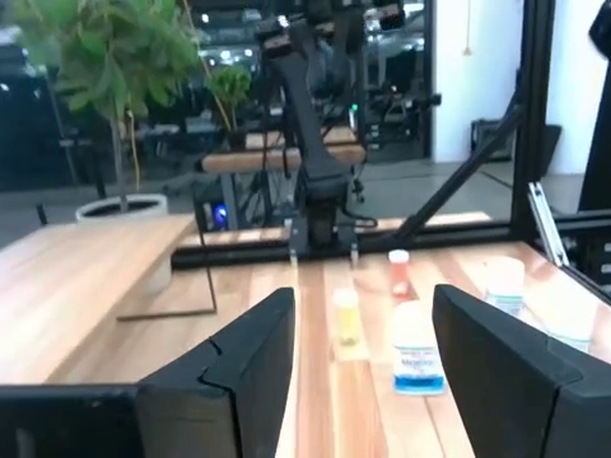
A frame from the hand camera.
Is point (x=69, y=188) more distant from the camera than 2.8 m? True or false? true
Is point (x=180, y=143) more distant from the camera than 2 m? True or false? true
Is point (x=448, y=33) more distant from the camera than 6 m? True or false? false
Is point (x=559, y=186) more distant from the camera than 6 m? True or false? false
